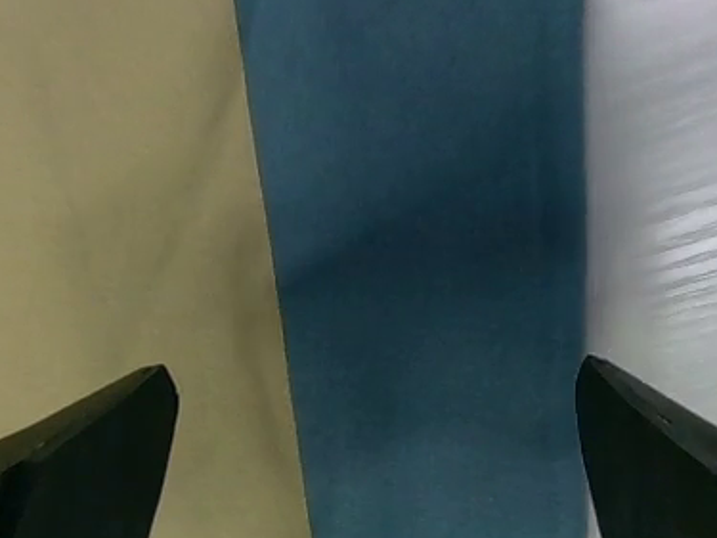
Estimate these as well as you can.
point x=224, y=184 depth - 17.7 centimetres
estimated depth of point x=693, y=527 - 8.9 centimetres
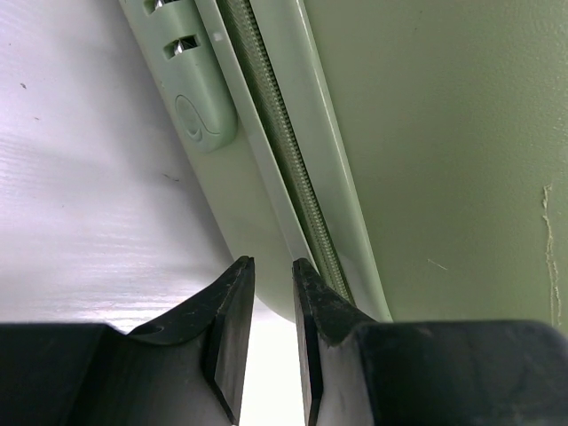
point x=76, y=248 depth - 18.2 centimetres
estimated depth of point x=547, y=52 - 8.4 centimetres
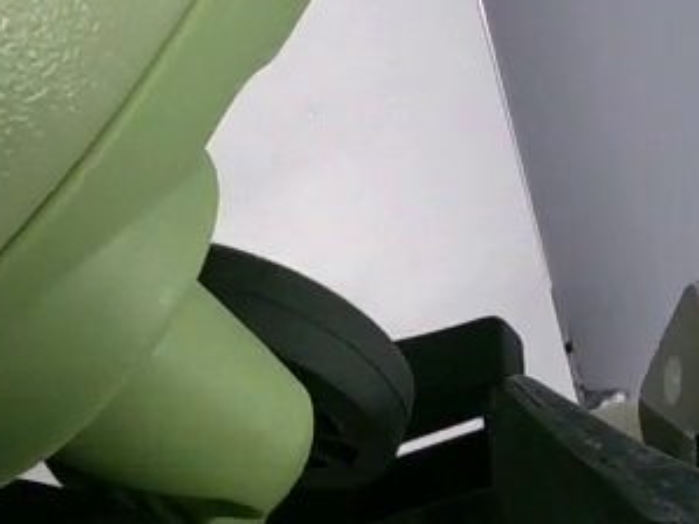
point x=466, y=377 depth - 21.3 centimetres
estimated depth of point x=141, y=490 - 11.0 centimetres
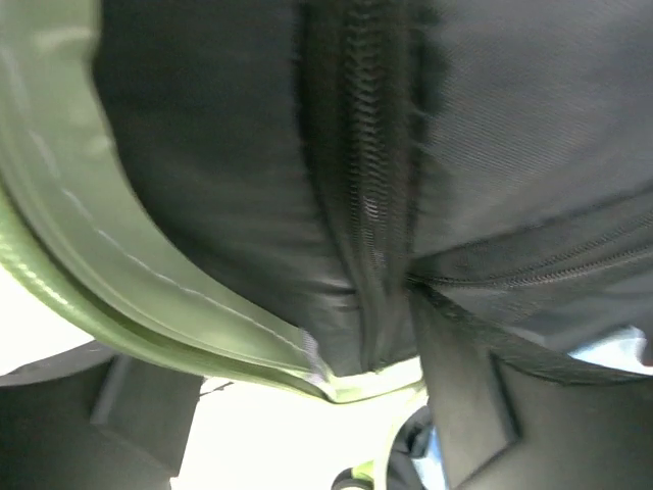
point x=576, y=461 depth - 6.4 centimetres
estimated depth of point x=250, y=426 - 42.9 centimetres
